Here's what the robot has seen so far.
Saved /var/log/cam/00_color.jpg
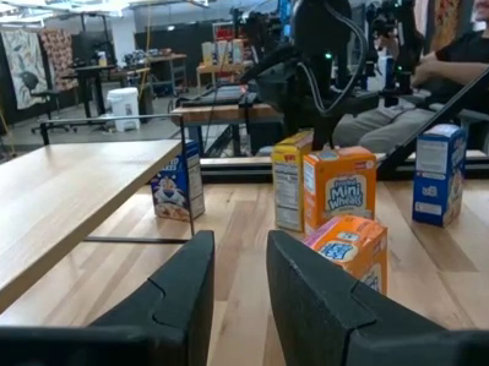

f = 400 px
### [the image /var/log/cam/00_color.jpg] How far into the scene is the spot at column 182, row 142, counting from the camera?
about 49.9 centimeters

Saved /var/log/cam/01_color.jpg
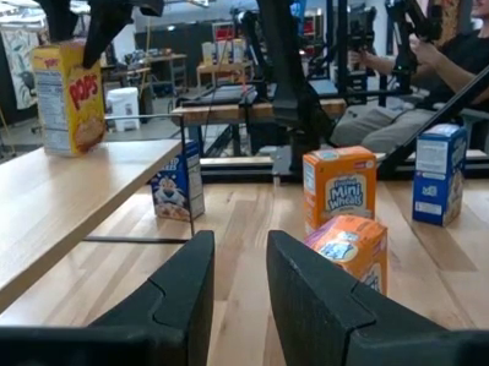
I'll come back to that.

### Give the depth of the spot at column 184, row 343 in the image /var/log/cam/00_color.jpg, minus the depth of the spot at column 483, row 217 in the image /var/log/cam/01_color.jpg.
-52.4 centimeters

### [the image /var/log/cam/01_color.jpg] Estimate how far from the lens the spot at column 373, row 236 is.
about 28.2 centimeters

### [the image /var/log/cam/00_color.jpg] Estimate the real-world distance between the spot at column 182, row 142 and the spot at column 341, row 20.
about 22.9 centimeters

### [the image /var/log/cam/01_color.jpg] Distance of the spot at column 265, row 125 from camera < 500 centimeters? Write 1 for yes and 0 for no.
1

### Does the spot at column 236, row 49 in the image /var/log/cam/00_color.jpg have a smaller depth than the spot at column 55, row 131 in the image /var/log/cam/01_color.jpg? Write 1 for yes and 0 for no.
0

